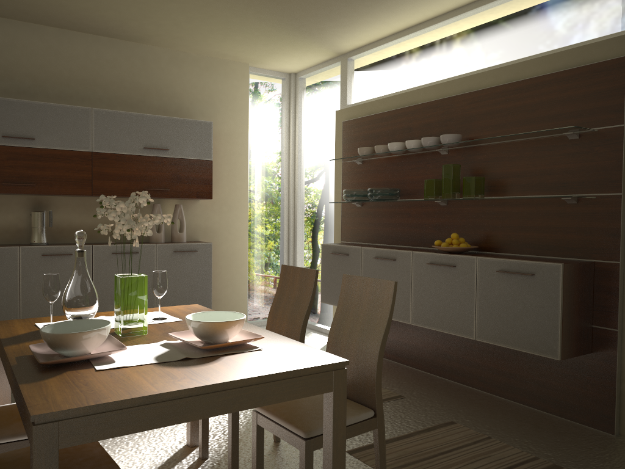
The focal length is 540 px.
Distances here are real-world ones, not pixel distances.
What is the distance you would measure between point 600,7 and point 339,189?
111 inches

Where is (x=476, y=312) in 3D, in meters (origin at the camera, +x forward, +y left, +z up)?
(3.66, -1.11, -0.53)

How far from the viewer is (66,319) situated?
2.58m

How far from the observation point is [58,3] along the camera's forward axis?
439 centimetres

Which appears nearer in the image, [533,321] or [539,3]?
[533,321]

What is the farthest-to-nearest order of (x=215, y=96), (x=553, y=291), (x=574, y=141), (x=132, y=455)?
(x=215, y=96) > (x=574, y=141) > (x=553, y=291) > (x=132, y=455)

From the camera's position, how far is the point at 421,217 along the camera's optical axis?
179 inches

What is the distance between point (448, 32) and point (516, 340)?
2.59 m

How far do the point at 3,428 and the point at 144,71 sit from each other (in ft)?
13.6

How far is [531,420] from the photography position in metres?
3.48

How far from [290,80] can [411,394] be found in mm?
4037

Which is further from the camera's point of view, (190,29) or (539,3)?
(190,29)

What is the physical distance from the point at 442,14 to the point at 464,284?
7.62ft

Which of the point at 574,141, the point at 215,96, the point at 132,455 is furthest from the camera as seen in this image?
the point at 215,96

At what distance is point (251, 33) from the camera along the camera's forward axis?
5064 mm

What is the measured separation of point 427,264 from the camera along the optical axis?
4037 mm

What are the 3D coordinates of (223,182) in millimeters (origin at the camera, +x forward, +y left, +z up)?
(5929, 973, 565)

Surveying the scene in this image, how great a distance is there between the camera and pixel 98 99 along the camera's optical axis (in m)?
5.18

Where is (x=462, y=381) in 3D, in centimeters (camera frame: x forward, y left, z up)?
(420, -117, -115)

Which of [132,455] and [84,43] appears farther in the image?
[84,43]

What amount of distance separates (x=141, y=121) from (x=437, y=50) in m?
2.75

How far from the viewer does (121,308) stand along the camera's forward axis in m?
2.21

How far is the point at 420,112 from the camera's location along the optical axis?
4.56m
